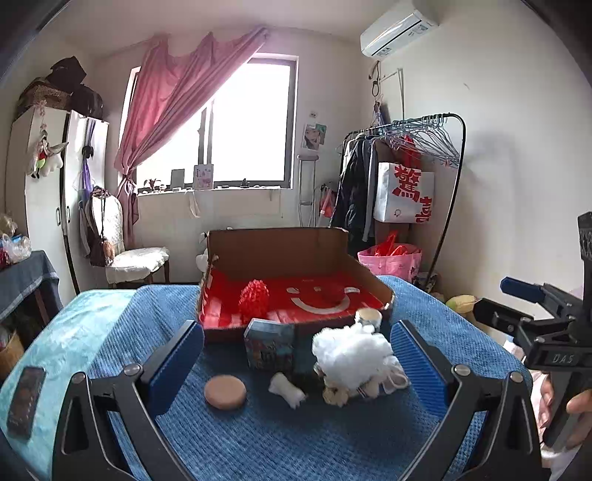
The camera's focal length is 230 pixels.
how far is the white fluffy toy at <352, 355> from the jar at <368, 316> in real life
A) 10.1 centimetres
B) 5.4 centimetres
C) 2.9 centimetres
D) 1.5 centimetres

A

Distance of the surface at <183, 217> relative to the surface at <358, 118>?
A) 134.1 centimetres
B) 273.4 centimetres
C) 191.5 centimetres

C

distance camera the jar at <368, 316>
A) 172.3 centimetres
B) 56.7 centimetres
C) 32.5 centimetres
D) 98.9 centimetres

C

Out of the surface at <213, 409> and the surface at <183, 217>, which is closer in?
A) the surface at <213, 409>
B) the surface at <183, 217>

A

